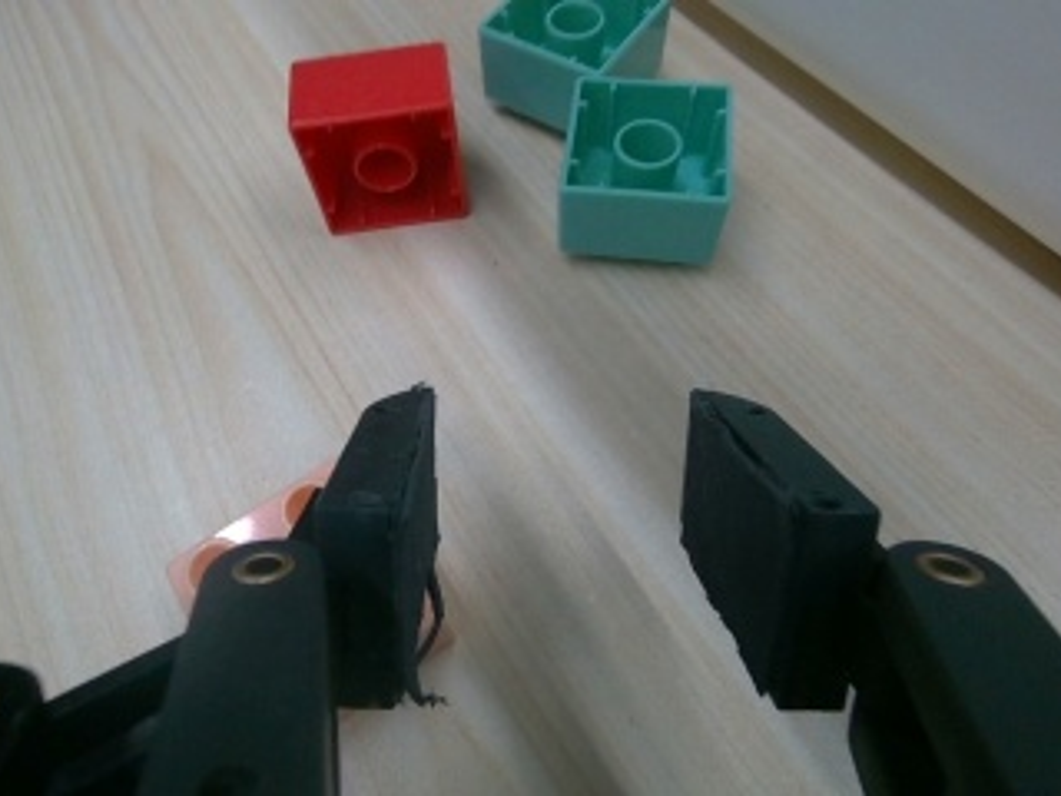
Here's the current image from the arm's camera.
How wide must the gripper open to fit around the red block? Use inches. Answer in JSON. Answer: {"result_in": 1.2}
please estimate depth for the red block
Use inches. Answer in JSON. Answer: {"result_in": 5.4}
